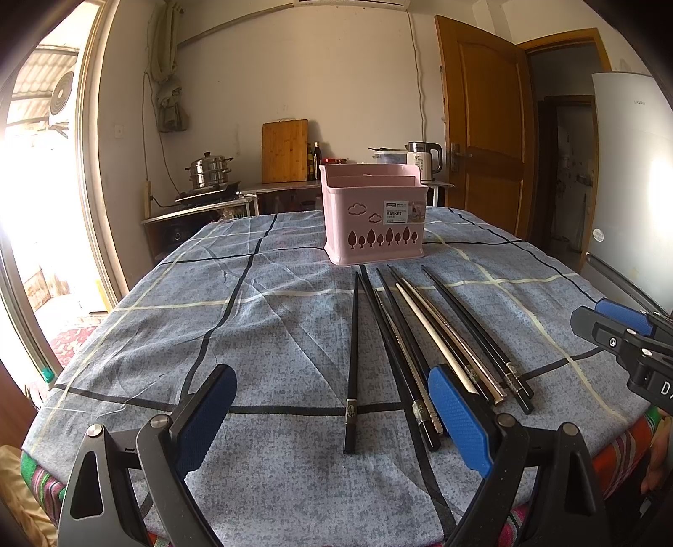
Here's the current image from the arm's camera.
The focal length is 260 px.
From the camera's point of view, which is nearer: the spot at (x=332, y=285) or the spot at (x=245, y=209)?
The spot at (x=332, y=285)

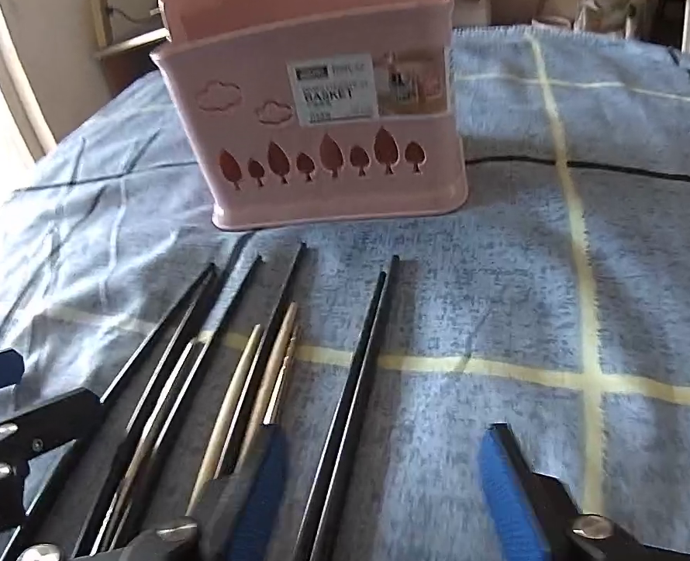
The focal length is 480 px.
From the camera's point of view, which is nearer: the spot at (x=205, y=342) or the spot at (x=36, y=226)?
The spot at (x=205, y=342)

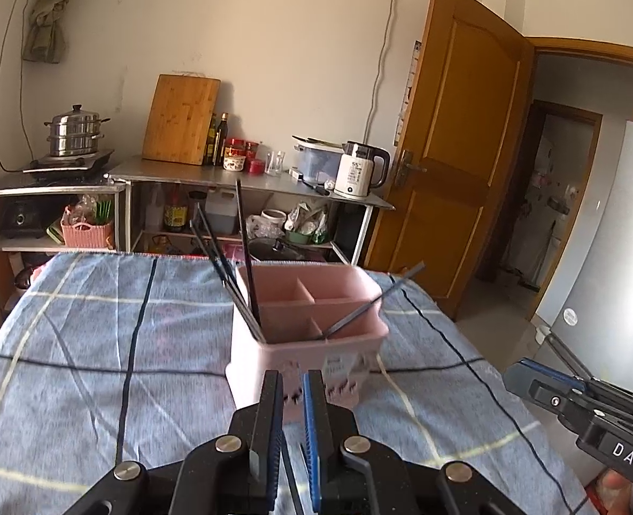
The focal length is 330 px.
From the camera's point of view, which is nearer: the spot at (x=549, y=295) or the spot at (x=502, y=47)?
The spot at (x=502, y=47)

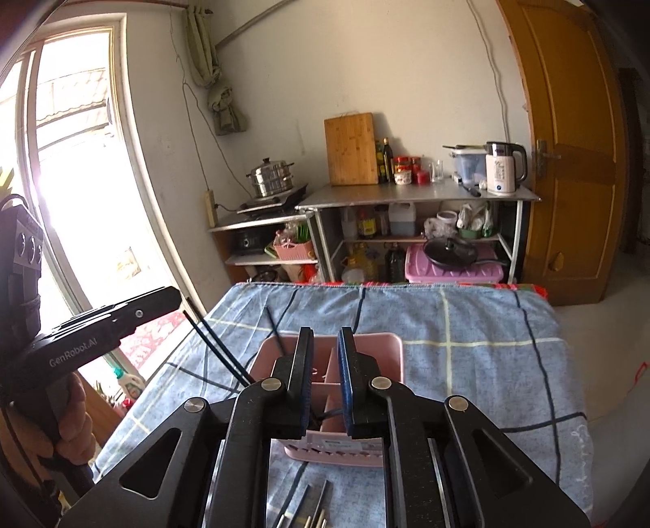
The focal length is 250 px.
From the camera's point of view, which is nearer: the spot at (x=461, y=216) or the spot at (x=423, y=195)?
The spot at (x=423, y=195)

